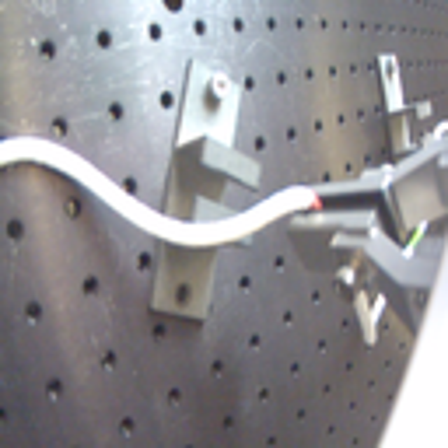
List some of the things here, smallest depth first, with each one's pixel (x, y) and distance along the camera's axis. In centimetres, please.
1. white cable: [22, 148], 11.8 cm
2. grey metal bracket: [204, 162], 13.7 cm
3. grey metal bracket: [400, 113], 25.7 cm

